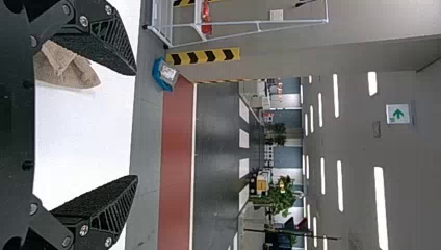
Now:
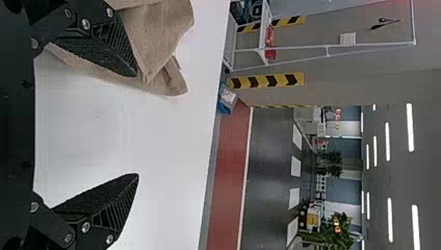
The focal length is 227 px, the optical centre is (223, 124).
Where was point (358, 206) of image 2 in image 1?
[300, 169]
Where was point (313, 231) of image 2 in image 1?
[262, 195]
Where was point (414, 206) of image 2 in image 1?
[339, 162]
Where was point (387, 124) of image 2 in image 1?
[320, 94]
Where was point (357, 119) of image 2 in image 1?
[297, 91]
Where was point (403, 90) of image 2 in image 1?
[323, 62]
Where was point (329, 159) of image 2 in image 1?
[274, 130]
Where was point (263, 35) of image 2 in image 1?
[198, 10]
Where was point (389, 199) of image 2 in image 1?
[322, 159]
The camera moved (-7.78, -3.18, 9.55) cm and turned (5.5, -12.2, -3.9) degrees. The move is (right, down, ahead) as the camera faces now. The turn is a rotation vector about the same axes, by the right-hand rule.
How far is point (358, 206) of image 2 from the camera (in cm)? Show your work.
Match in image 1: (300, 169)
Lens distortion: small
With the camera's turn undone = (300, 169) rotated by (-5.5, 12.2, 3.9) degrees = (357, 206)
Shift in x = 357 - 358 = -1 px, too small to triangulate
Depth by eye ~ 1340.7 cm
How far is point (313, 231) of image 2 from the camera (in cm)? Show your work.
Match in image 1: (262, 195)
Lens distortion: small
With the camera's turn undone = (262, 195) rotated by (-5.5, 12.2, 3.9) degrees = (311, 230)
Shift in x = 311 - 313 = -2 px, too small to triangulate
Depth by eye ~ 787.3 cm
